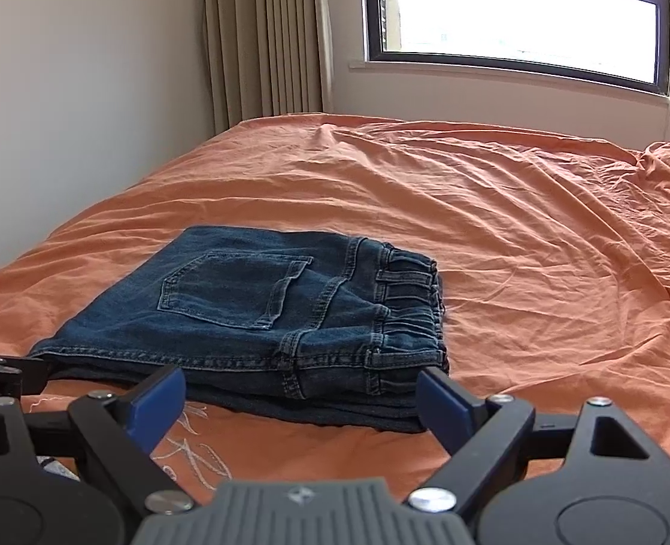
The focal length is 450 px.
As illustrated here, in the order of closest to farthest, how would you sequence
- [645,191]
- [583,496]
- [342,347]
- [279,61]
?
[583,496]
[342,347]
[645,191]
[279,61]

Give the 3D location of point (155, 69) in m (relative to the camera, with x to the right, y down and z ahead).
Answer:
(-0.665, -0.765, 1.444)

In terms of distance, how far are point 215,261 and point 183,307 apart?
84 mm

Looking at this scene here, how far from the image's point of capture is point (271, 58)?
5.592 feet

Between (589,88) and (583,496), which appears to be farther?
(589,88)

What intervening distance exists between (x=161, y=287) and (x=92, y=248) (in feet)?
0.671

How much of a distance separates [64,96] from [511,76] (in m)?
1.667

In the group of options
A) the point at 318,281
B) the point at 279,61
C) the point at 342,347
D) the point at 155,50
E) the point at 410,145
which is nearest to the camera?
the point at 342,347

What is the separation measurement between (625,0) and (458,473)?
2.218 m

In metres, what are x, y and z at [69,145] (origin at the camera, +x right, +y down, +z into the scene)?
(-0.808, -0.391, 1.146)

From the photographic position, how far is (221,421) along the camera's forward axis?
12.38 inches

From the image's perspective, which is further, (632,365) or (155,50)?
(155,50)

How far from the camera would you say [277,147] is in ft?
3.173

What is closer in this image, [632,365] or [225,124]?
[632,365]

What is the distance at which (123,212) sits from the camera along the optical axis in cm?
65.5

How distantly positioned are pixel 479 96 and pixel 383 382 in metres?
1.687

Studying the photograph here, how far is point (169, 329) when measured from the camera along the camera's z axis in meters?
0.351

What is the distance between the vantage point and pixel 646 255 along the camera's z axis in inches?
21.90

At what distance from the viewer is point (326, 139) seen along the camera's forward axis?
1.007 meters

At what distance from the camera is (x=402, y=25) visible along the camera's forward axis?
1.799 metres

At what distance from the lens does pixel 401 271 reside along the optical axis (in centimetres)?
43.9

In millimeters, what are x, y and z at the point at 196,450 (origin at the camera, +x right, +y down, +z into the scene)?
(-98, 129, 292)

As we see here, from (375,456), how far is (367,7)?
194.4cm
